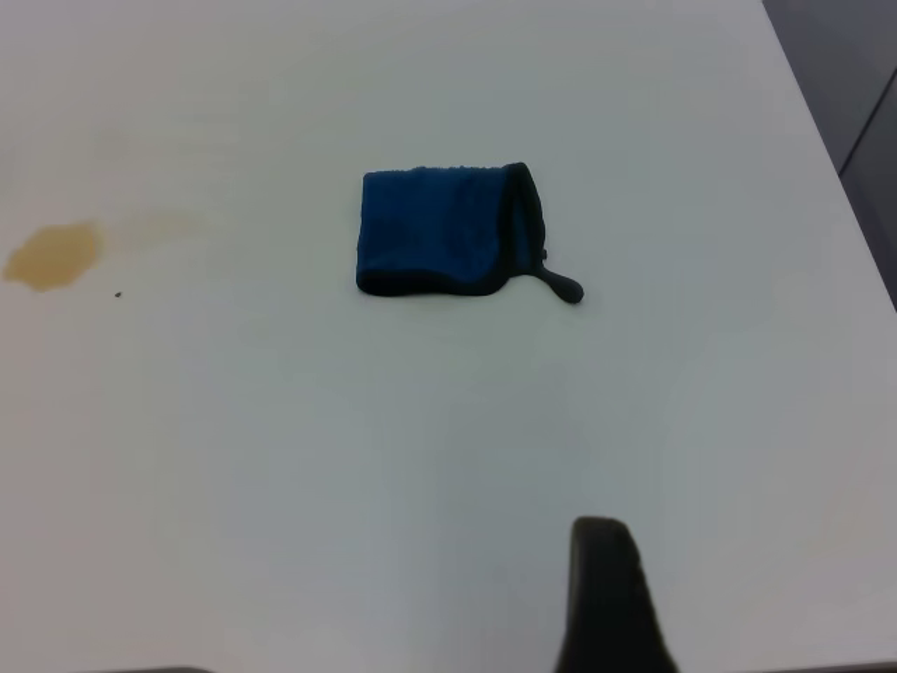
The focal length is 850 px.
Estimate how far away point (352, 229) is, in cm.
59.8
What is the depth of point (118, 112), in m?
0.67
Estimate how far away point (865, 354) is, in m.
0.54
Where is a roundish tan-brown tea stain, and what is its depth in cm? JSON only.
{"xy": [53, 258], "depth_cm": 58.7}
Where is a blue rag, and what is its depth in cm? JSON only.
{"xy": [443, 230], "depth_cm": 57.6}
